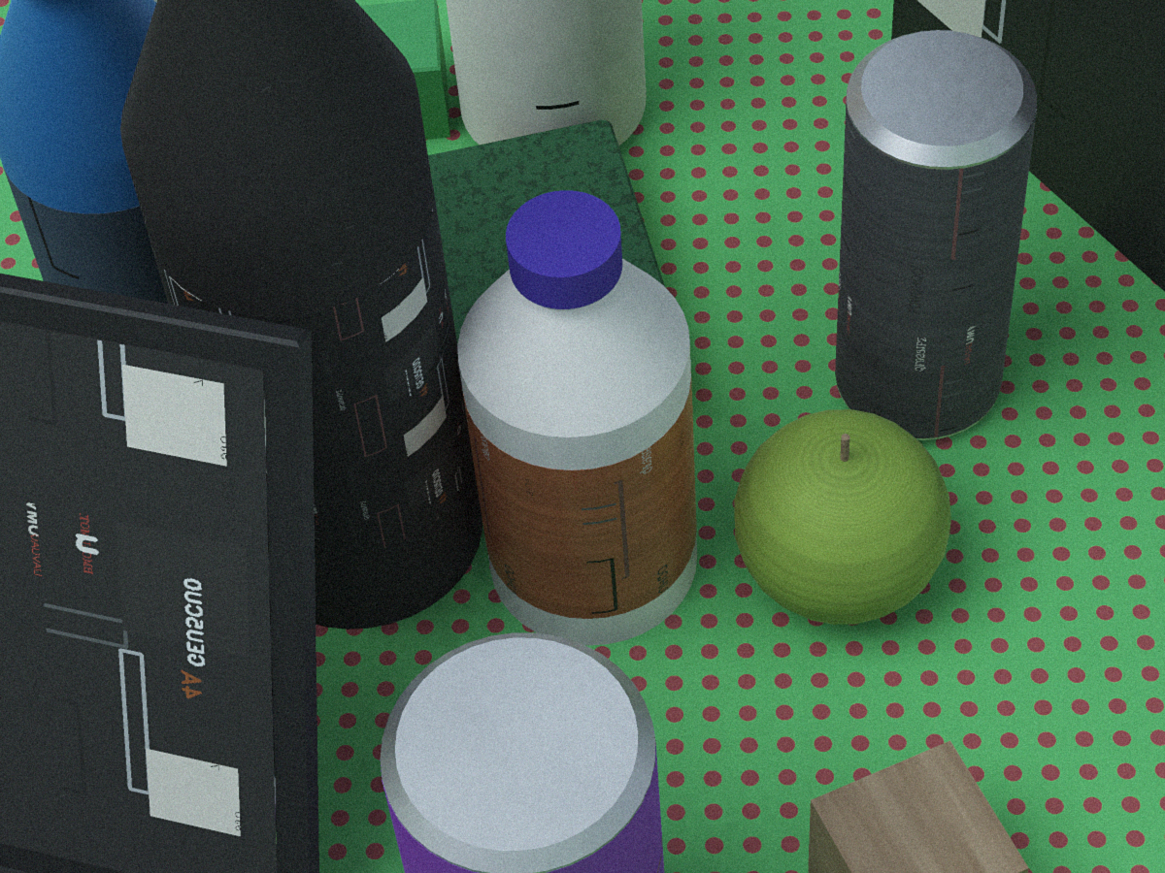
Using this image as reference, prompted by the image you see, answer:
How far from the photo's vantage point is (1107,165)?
0.814 metres

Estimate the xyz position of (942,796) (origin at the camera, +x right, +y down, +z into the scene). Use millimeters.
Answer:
(96, 96, 671)

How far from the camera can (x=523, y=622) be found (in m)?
0.759

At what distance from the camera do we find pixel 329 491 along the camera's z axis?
70.5 cm

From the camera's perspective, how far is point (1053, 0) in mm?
793

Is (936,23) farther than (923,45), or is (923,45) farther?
(936,23)

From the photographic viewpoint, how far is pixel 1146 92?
775mm

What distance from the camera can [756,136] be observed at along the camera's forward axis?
876 millimetres

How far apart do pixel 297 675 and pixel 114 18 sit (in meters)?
0.187

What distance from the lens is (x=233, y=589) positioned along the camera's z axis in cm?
63.1

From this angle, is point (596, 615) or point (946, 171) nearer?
point (946, 171)

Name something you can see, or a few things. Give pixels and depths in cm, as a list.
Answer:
- bottle [581,428]: 67.0 cm

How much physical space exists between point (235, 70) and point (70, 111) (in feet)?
0.361

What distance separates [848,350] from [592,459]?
0.426ft

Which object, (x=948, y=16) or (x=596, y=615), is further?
(x=948, y=16)

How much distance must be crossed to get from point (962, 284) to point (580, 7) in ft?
0.542

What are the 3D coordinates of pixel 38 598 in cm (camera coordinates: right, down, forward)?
(-14.1, 4.2, 65.1)

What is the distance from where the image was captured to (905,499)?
716 millimetres
